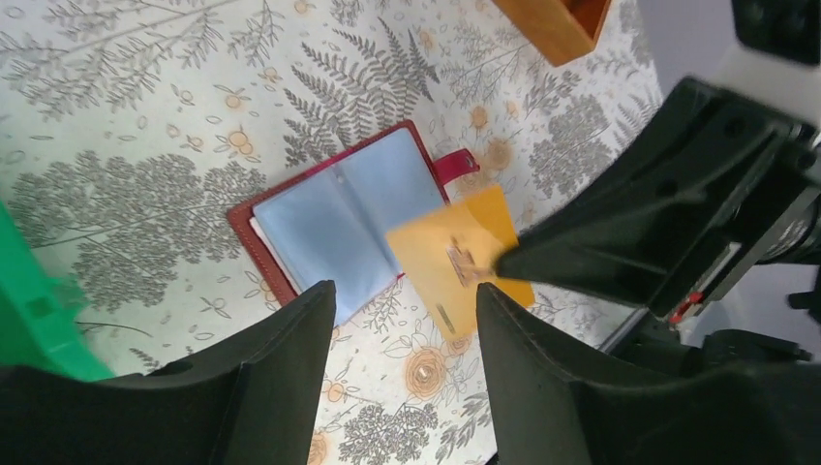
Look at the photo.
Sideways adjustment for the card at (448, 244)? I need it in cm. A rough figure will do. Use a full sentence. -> The left-right offset of the card at (448, 244) with respect to the end effector is 2 centimetres to the right.
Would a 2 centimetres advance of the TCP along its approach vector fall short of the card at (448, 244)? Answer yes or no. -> Yes.
